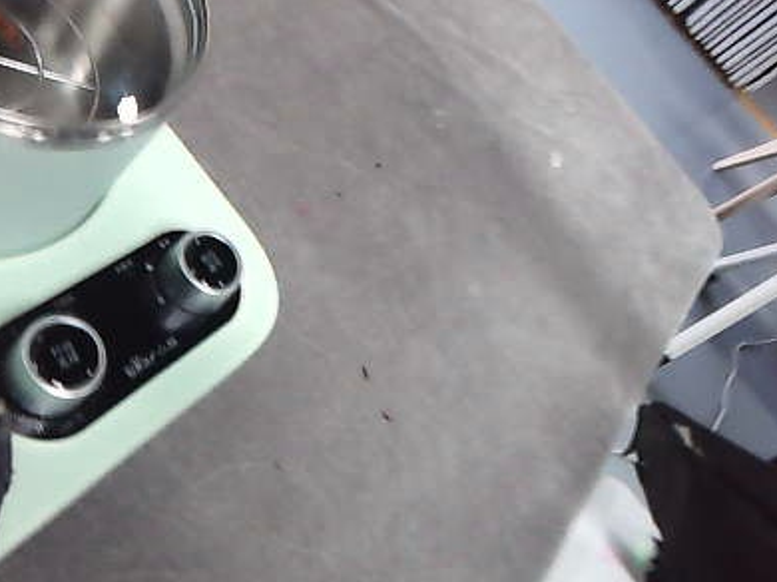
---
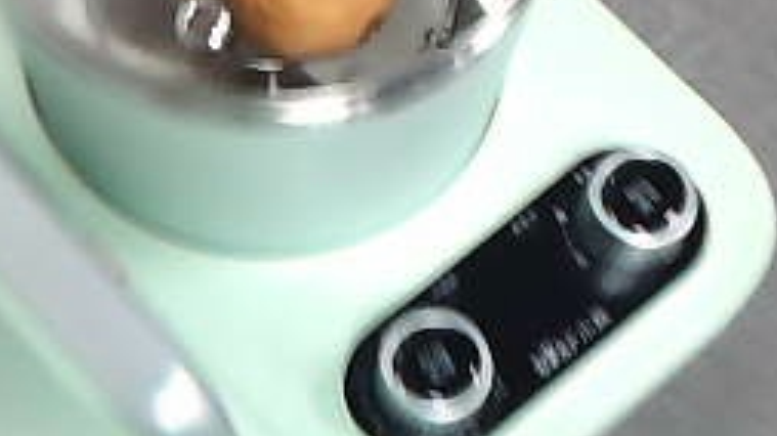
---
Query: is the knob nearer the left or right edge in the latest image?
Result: right
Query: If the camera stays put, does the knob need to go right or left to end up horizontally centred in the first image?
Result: right
